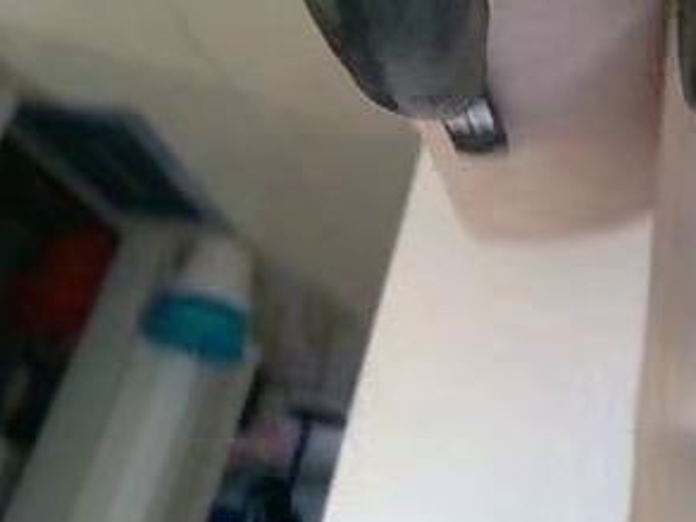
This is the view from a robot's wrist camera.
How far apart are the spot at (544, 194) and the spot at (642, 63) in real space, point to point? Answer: My estimate is 17.0 cm.
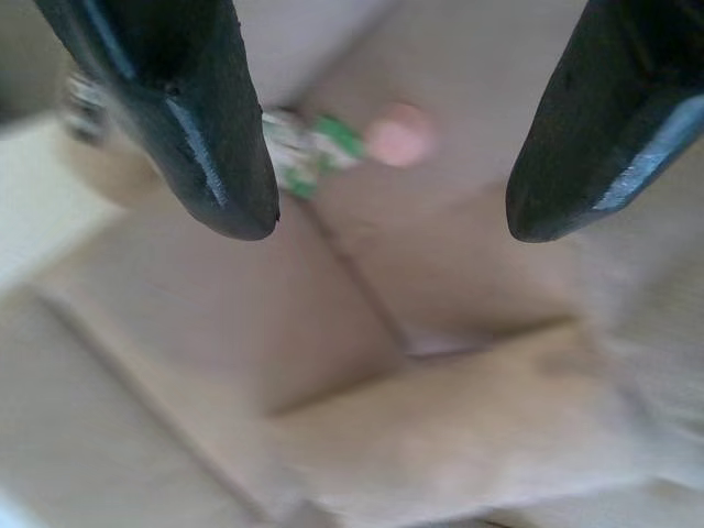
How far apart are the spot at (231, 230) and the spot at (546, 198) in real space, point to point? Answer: My estimate is 6.4 cm.
